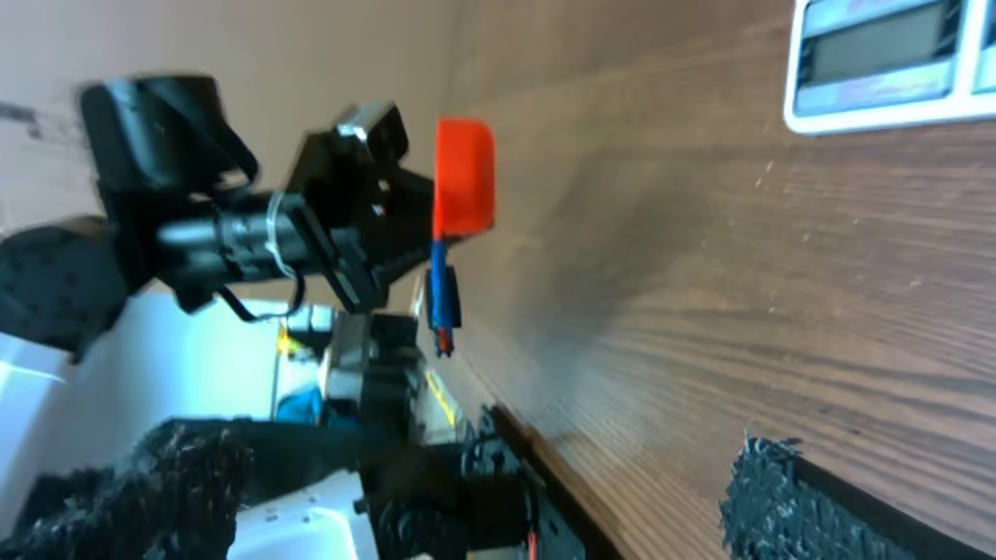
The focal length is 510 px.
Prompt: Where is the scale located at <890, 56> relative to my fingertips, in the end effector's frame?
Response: It's 16.6 centimeters to the right, 6.8 centimeters up and 16.0 centimeters forward in the gripper's frame.

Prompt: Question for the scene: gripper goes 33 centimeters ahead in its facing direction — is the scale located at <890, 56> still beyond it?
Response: No

